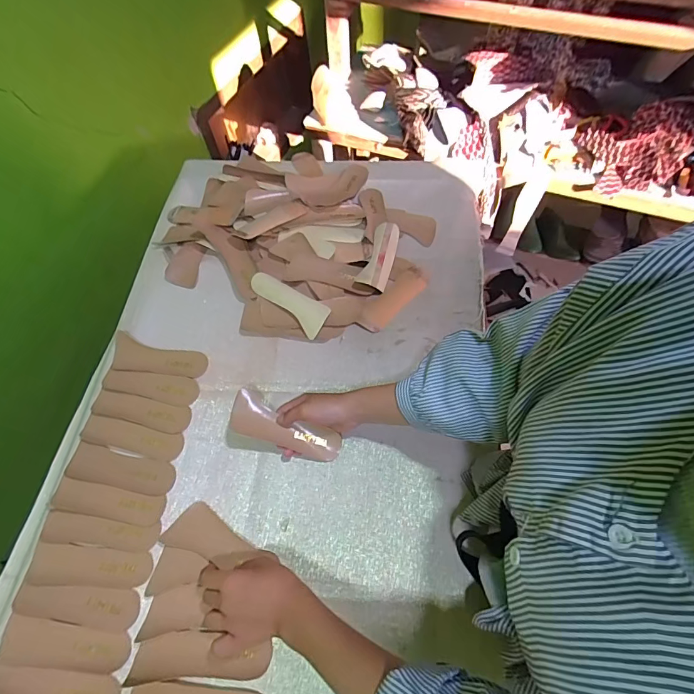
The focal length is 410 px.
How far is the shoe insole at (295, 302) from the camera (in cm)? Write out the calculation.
Edges: (251, 278), (323, 325)
Physical size ≈ 14.1 cm
Size in pixels = √((323 − 251)² + (325 − 278)²) = 86 px
Depth = focal length × physical size ÷ size in pixels = 410 × 14.1 ÷ 86 = 67.2 cm
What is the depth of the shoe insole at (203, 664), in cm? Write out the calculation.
Edges: (133, 660), (272, 653)
Physical size ≈ 15.2 cm
Size in pixels = √((272 − 133)² + (660 − 653)²) = 139 px
Depth = focal length × physical size ÷ size in pixels = 410 × 15.2 ÷ 139 = 44.8 cm
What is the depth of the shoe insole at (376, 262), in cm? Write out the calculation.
Edges: (395, 224), (367, 287)
Physical size ≈ 11.9 cm
Size in pixels = √((395 − 367)² + (287 − 224)²) = 69 px
Depth = focal length × physical size ÷ size in pixels = 410 × 11.9 ÷ 69 = 70.7 cm
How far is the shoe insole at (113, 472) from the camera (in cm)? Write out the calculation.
Edges: (71, 458), (173, 484)
Physical size ≈ 14.5 cm
Size in pixels = √((173 − 71)² + (484 − 458)²) = 105 px
Depth = focal length × physical size ÷ size in pixels = 410 × 14.5 ÷ 105 = 56.6 cm
